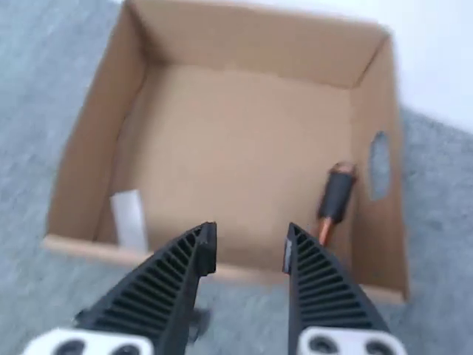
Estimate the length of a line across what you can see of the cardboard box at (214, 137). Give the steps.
True span ≈ 19.6 cm
Edge pixels: (78, 119), (399, 163)
Span in pixels = √((399 − 78)² + (163 − 119)²) = 324 px
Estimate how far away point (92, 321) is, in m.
0.077
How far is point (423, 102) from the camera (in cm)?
28.7
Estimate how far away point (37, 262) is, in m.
0.225
